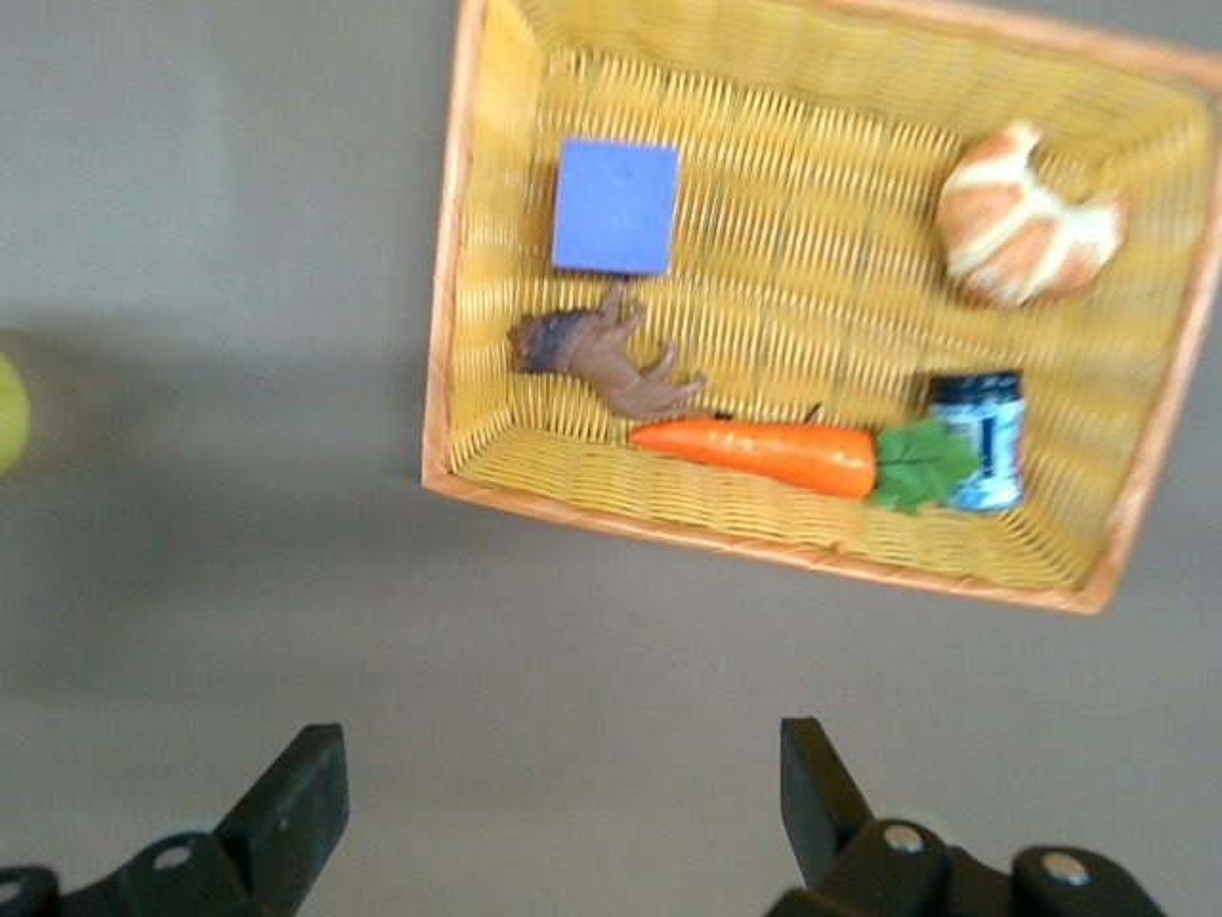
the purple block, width approx. 6.0 centimetres
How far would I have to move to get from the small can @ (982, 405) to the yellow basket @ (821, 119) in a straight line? approx. 18.6 centimetres
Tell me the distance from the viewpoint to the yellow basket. approx. 42.0 centimetres
